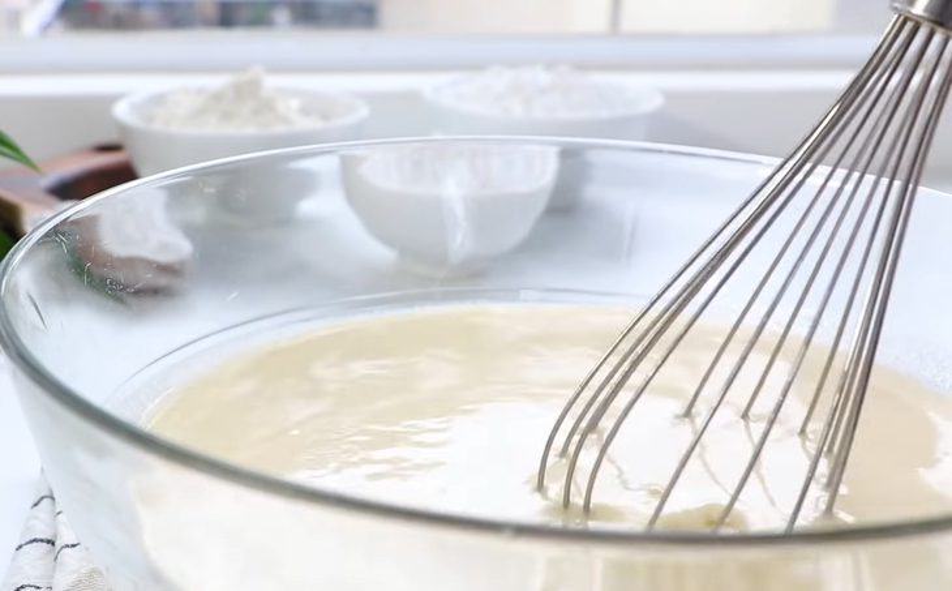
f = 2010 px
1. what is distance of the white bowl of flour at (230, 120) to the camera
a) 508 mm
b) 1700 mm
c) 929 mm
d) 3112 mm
c) 929 mm
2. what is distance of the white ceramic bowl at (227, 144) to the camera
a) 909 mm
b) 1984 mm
a) 909 mm
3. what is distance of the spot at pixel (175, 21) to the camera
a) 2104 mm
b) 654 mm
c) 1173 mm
c) 1173 mm
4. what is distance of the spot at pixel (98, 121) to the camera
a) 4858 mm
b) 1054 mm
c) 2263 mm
b) 1054 mm
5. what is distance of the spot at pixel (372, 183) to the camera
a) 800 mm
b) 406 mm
a) 800 mm
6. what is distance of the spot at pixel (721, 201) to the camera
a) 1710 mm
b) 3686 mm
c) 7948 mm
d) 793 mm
d) 793 mm
